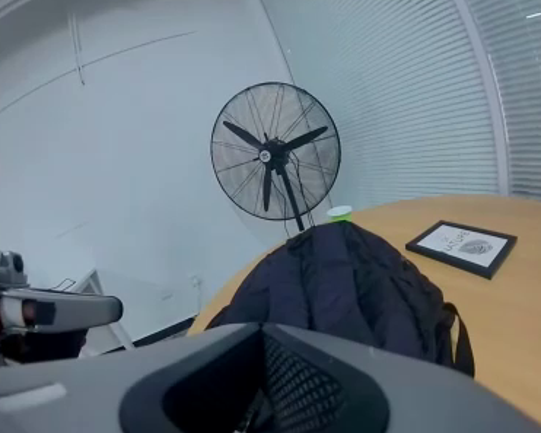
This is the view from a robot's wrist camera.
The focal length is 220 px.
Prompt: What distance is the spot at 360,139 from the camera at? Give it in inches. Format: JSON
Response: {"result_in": 41.7}

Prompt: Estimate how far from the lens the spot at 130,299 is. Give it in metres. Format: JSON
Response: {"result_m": 1.388}

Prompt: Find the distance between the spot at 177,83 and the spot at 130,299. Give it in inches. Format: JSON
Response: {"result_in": 62.3}

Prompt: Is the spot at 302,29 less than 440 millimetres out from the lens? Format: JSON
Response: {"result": false}

